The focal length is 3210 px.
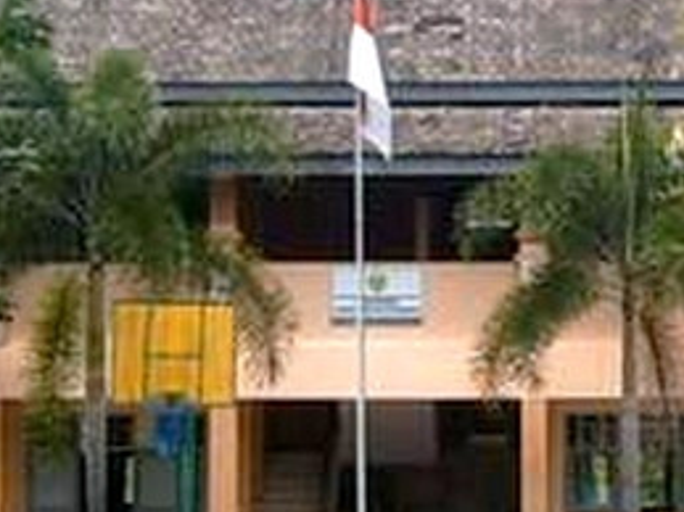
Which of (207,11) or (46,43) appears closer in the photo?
(46,43)

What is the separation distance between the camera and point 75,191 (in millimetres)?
35653

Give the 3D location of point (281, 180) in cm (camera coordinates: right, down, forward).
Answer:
(-73, -91, 3859)

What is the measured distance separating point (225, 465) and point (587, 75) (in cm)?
654

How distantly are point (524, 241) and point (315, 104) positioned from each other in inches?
147

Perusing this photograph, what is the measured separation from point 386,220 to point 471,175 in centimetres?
325

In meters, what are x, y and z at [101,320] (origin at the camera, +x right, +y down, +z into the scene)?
(-2.69, 0.72, 35.90)

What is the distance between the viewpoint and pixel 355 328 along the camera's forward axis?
3900 cm

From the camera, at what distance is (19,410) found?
130 feet

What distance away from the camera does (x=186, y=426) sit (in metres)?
34.9

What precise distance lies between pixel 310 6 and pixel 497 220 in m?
6.17

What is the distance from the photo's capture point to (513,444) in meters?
43.0

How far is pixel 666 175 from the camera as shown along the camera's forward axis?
117ft

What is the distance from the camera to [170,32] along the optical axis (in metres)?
40.9

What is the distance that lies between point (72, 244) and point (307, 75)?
16.6 feet

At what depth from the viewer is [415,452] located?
145 ft

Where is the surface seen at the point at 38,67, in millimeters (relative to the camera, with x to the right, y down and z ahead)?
(-3276, -2037, 34593)

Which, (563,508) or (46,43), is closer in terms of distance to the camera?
(46,43)

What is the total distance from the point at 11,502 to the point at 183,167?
6.98 m

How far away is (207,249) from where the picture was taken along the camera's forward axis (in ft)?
119
